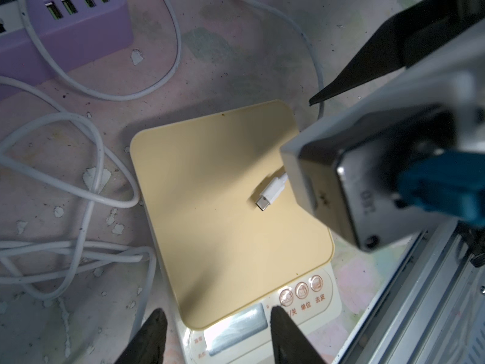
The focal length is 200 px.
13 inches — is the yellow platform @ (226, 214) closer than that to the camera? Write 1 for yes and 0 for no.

1

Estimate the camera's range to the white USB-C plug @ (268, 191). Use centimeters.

14.6 centimeters

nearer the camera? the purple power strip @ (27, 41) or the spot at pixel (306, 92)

The purple power strip @ (27, 41)

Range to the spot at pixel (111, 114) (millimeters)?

145 millimeters

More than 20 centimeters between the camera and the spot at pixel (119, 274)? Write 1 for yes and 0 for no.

0

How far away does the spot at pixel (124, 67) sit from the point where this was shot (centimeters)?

15.3 centimeters

